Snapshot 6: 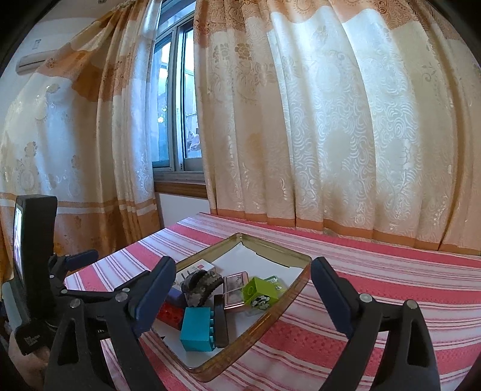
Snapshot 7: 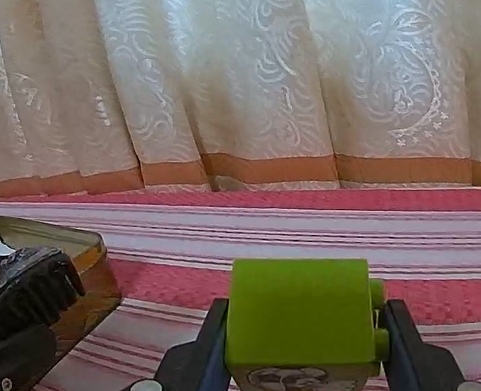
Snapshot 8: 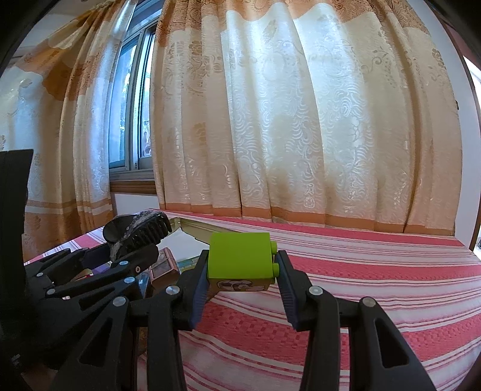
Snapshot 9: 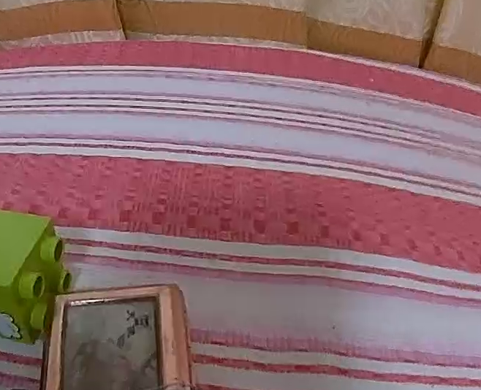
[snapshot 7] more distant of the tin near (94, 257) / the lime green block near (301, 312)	the tin
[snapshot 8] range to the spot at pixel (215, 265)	10.2 centimetres
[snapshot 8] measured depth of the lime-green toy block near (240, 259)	10.5 centimetres
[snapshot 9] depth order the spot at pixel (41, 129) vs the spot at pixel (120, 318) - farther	the spot at pixel (41, 129)
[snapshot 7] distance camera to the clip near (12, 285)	15.3 centimetres
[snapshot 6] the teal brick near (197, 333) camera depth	19.5 centimetres
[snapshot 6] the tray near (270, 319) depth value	22.9 centimetres
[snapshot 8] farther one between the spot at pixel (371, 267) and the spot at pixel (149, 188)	the spot at pixel (149, 188)
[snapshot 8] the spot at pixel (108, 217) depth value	81.1 centimetres
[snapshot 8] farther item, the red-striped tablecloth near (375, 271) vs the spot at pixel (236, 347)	the red-striped tablecloth near (375, 271)
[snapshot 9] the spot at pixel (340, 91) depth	30.6 centimetres
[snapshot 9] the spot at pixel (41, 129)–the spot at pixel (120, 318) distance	15.5 centimetres
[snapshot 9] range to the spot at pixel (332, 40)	36.7 centimetres
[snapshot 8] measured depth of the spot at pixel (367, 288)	22.1 centimetres
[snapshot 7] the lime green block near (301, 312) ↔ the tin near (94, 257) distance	21.9 centimetres
